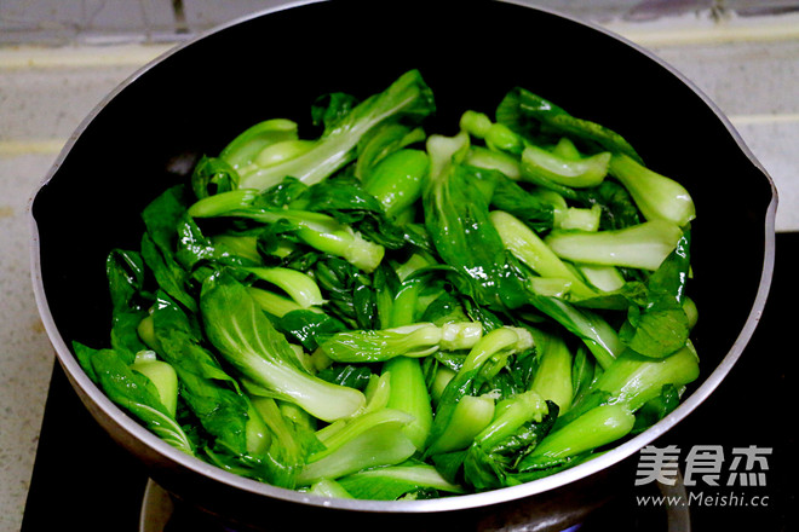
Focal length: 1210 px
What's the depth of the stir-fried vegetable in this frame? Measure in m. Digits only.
0.482
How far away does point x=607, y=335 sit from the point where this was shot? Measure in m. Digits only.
0.474
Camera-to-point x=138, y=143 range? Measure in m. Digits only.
0.518
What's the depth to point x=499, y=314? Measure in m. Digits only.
0.487
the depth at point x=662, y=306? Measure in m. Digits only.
0.457
